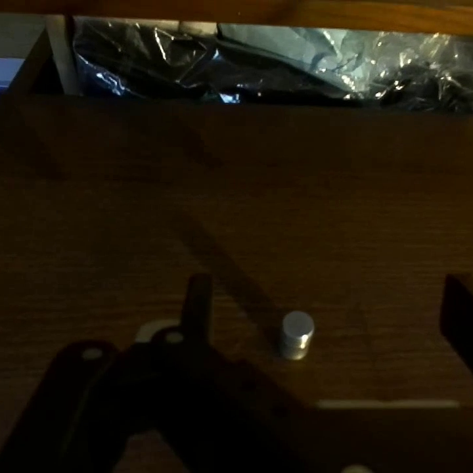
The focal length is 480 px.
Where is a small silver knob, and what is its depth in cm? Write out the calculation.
Pixel: (298, 333)
Edge pixels: (294, 360), (299, 311)
Size in the image = sqrt((299 - 294)**2 + (360 - 311)**2) = 49 px
Physical size ~ 1.9 cm
Distance = focal length * physical size / size in the image = 480 * 1.9 / 49 = 18.6 cm
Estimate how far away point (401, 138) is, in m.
0.28
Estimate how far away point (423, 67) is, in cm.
31.2
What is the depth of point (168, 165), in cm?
25.7
